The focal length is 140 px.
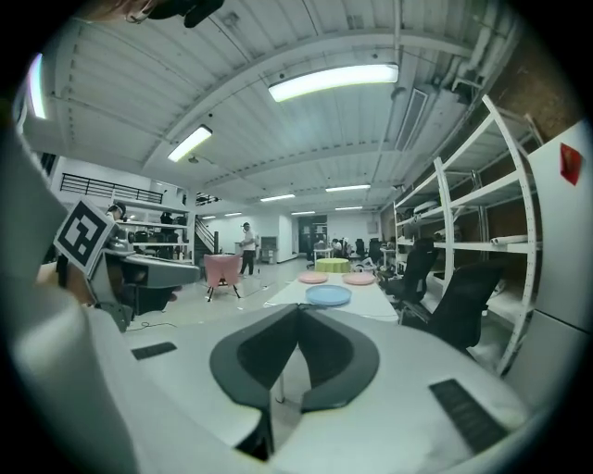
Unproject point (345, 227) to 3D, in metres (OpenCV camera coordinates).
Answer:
(1.977, -0.274, 5.551)

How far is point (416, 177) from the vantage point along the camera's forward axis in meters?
2.68

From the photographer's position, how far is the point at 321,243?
4984 millimetres

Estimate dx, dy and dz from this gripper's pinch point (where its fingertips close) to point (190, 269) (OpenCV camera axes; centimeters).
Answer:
(-14.0, -0.3, 5.6)

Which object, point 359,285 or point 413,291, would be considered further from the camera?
point 413,291

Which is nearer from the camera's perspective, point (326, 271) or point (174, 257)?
point (326, 271)

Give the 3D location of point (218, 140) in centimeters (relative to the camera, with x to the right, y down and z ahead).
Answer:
(-145.2, -173.2, 209.0)

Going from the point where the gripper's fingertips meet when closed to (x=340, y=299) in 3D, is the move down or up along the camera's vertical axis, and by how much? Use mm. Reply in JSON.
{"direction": "down", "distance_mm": 281}

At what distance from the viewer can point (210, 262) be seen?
2163 millimetres

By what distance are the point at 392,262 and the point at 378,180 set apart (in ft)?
10.63

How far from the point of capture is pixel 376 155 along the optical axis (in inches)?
101.57

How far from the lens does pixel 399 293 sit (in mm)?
1428

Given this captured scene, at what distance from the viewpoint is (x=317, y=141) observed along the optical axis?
229.2 cm

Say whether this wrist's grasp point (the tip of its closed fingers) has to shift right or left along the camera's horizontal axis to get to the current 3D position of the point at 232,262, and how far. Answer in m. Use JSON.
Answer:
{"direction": "left", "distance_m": 1.149}

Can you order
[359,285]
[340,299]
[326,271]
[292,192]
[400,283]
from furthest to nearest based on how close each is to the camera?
[292,192]
[326,271]
[400,283]
[359,285]
[340,299]

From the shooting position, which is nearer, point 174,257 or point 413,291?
point 413,291

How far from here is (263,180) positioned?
406.2 centimetres

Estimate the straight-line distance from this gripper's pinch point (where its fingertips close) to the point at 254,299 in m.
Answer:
2.75

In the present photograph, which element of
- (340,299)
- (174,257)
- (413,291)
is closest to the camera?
(340,299)

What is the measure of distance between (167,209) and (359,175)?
5.28m

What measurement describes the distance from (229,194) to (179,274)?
5573 millimetres

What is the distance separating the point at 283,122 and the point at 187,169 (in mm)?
2878

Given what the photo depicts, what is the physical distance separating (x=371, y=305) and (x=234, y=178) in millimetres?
3921

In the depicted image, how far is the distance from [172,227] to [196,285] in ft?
5.08

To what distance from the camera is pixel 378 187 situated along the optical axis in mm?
3928

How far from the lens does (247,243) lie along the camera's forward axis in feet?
13.68

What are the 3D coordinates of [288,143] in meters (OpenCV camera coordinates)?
(-0.159, -1.720, 2.394)
